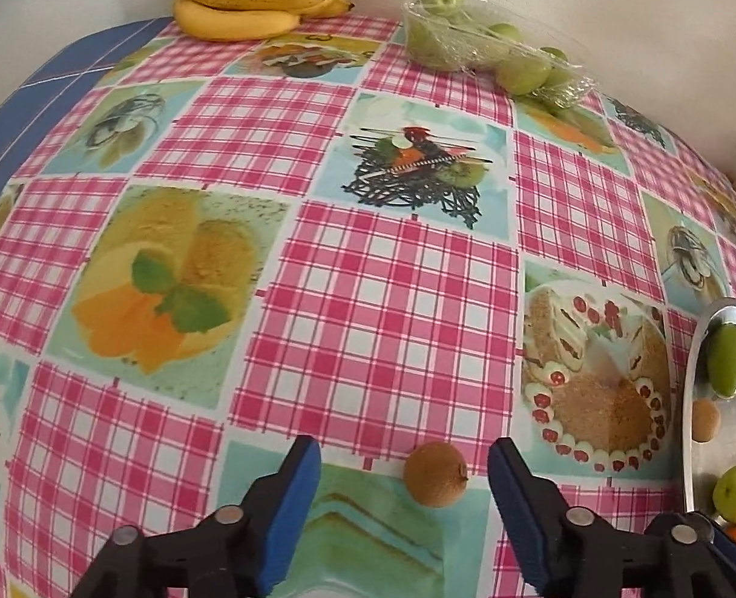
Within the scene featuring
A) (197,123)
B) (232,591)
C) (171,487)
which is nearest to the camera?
(232,591)

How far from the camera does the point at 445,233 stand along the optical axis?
19.5 centimetres

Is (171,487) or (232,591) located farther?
(171,487)

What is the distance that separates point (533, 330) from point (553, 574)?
0.134 m

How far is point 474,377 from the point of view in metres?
0.161

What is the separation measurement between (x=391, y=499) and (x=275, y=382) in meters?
0.068

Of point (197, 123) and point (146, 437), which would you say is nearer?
point (146, 437)

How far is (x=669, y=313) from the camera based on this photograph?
193 millimetres

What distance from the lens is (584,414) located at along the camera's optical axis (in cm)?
15.6

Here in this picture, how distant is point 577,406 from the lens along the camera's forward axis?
15.7 cm

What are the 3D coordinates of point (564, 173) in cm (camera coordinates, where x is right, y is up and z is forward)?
(14.2, 9.8, 23.8)

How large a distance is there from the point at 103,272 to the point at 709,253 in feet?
1.518

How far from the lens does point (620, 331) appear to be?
0.180 m

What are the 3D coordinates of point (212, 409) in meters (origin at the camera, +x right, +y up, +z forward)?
(-0.066, -0.044, 0.142)

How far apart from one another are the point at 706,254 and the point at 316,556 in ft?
1.229

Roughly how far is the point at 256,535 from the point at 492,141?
267 mm

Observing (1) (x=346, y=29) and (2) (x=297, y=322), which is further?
(1) (x=346, y=29)

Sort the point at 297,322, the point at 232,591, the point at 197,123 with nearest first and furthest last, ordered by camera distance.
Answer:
1. the point at 232,591
2. the point at 297,322
3. the point at 197,123

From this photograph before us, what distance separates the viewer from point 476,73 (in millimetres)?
274

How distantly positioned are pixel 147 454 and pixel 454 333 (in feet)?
0.491

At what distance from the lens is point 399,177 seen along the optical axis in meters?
0.213

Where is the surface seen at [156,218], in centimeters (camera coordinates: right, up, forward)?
(-12.1, 4.9, 18.5)

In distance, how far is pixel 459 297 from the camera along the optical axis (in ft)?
0.585
